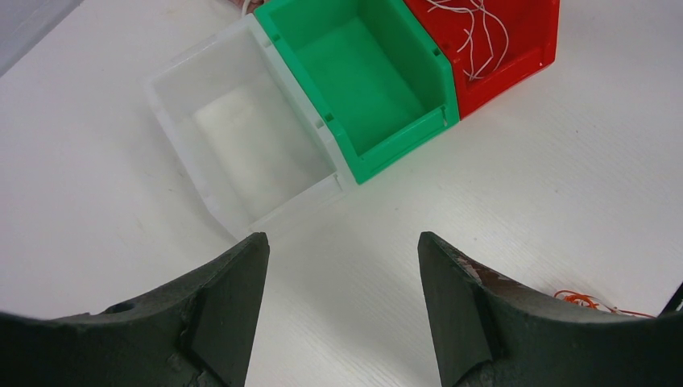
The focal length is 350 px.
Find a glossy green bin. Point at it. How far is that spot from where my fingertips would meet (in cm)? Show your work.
Where the fingertips would meet: pixel (342, 238), depth ~ 14.9 cm
Glossy green bin: pixel (366, 60), depth ~ 38.6 cm
Ahead = object depth - fingertip depth = 38.6 - 14.9 = 23.7 cm
Right of the fingertips ~ 2.3 cm
Down from the fingertips ~ -16.7 cm
Distance = sqrt(ahead**2 + right**2 + down**2) = sqrt(23.7**2 + 2.3**2 + (-16.7)**2) = 29.1 cm
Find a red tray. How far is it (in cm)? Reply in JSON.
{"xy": [530, 16], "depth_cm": 34.2}
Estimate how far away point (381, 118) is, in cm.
37.6
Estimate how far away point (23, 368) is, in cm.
4.0
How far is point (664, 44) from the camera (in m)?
0.388
